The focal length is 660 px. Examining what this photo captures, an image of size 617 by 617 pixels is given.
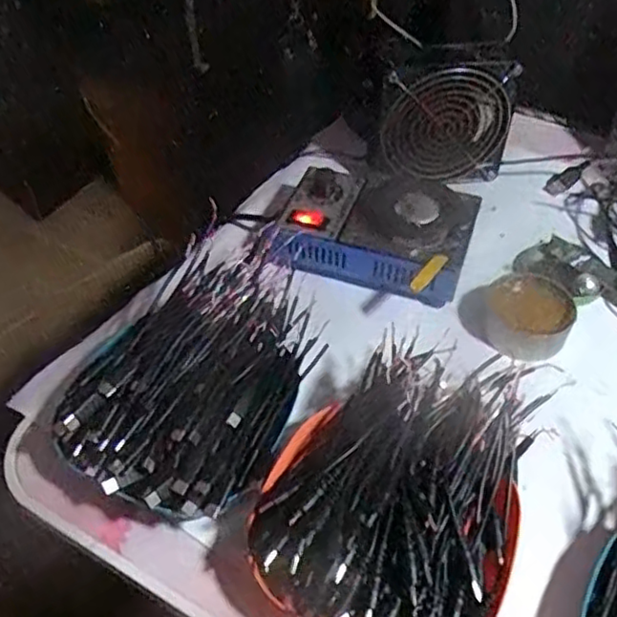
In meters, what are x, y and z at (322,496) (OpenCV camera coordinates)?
(0.007, 0.097, 0.343)

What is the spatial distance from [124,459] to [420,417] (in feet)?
0.557

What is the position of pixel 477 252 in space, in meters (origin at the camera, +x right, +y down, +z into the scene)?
(0.141, -0.047, 0.552)

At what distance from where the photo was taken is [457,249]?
50.4 cm

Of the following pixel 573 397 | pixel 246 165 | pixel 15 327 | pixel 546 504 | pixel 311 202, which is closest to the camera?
pixel 546 504

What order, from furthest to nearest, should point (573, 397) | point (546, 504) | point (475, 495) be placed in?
point (573, 397)
point (546, 504)
point (475, 495)

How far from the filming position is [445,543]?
0.340 metres

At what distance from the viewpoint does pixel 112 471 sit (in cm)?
37.0

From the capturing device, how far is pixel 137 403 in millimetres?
386

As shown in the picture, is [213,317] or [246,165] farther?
[246,165]

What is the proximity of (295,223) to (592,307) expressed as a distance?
0.776 feet

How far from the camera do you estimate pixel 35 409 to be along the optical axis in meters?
0.442

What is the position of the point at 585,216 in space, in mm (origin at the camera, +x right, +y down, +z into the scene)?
(250, -83, 595)

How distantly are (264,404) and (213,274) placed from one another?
105 mm

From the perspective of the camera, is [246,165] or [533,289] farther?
[246,165]

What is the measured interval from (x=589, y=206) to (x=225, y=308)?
36.4cm

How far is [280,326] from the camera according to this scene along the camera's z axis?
1.458ft

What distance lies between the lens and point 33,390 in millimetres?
463

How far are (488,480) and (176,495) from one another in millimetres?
173

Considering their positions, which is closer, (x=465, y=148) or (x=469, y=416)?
(x=469, y=416)

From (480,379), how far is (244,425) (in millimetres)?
146

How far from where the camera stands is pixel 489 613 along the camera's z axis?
13.00 inches

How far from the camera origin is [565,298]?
1.582ft
